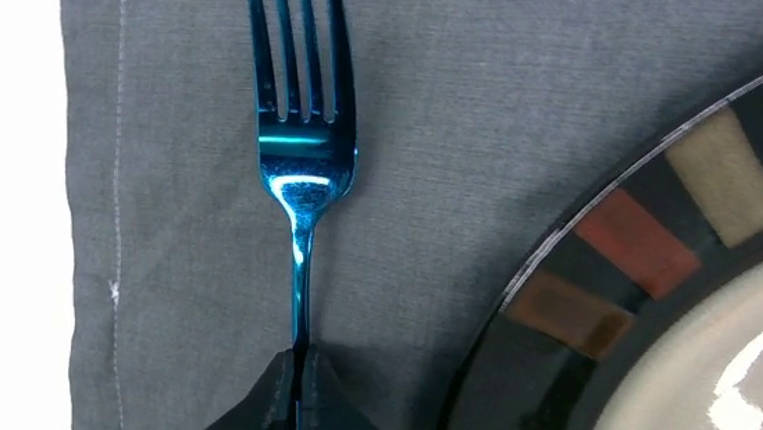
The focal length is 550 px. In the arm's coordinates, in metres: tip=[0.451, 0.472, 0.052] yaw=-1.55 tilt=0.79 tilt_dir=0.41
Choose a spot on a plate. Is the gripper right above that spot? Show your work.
Plate: pixel (667, 368)
Going straight down, the gripper lands at: (317, 350)
Gap right in the image ≈ 0.087 m
Gap up in the image ≈ 0.004 m
Image right, in the arm's axes = (cos(yaw), sin(yaw)) = (cos(-1.55), sin(-1.55)) = (0.021, -1.000)
Image up, in the arm's axes = (-sin(yaw), cos(yaw)) = (1.000, 0.021)
Move = gap right · image right + gap up · image up = 0.087 · (0.021, -1.000) + 0.004 · (1.000, 0.021) = (0.006, -0.087) m
New position = tip + move = (0.451, 0.472) + (0.006, -0.087) = (0.457, 0.385) m
Length of the move = √(0.006² + (-0.087)²) = 0.087 m
Lined up (within 0.02 m)? 0.087 ≥ 0.02, so no
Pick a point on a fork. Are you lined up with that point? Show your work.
Fork: pixel (299, 174)
Going straight down, the gripper lands at: (317, 350)
Gap right in the image ≈ 0.003 m
Gap up in the image ≈ 0.049 m
Image right, in the arm's axes = (cos(yaw), sin(yaw)) = (cos(-1.55), sin(-1.55)) = (0.021, -1.000)
Image up, in the arm's axes = (-sin(yaw), cos(yaw)) = (1.000, 0.021)
Move = gap right · image right + gap up · image up = 0.003 · (0.021, -1.000) + 0.049 · (1.000, 0.021) = (0.049, -0.002) m
New position = tip + move = (0.451, 0.472) + (0.049, -0.002) = (0.500, 0.470) m
Length of the move = √(0.049² + (-0.002)²) = 0.049 m
Lined up (within 0.02 m)? 0.049 ≥ 0.02, so no
